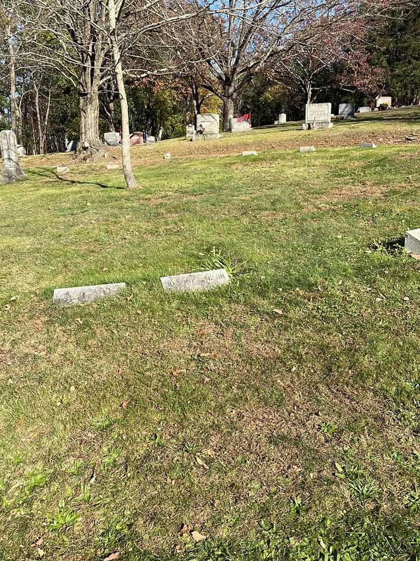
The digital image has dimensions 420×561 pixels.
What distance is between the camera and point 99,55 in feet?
45.5

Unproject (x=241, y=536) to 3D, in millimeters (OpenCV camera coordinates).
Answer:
(158, 1286, 1964)

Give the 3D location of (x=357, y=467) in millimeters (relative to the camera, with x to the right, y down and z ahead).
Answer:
(852, 1084, 2266)

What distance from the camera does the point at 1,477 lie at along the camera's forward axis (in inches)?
93.0

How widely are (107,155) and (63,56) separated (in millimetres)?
8226

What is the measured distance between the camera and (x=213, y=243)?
18.9 feet

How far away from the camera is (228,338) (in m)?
3.57

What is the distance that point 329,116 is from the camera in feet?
65.1

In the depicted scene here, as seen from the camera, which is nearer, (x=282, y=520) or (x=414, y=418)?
(x=282, y=520)

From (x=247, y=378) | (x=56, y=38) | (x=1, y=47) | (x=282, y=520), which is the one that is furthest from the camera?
(x=1, y=47)

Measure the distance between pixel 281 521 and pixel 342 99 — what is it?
44.3 metres

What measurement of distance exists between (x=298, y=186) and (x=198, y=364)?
652 cm

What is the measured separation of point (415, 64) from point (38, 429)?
3987 cm

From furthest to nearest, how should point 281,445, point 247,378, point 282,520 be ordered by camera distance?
1. point 247,378
2. point 281,445
3. point 282,520

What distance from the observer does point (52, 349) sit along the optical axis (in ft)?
11.9

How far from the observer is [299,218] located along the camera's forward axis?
6.58 meters

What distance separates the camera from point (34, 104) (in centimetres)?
4078

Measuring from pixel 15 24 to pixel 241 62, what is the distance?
13.4 metres

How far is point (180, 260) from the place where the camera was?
5.32 m

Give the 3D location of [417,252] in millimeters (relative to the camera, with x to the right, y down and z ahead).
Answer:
(2489, -332, 4684)

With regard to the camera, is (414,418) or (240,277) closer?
(414,418)

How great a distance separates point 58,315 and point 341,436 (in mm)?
3074

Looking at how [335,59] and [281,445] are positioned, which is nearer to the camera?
[281,445]
